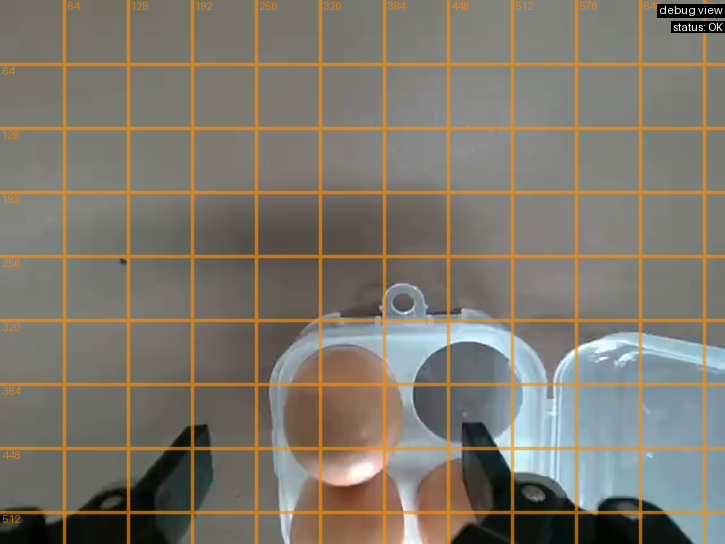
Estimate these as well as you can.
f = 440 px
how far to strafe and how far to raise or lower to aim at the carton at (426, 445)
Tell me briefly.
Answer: Just 3.2 cm to the right and 1.3 cm down.
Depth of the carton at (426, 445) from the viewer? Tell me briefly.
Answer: Estimated at 16.8 cm.
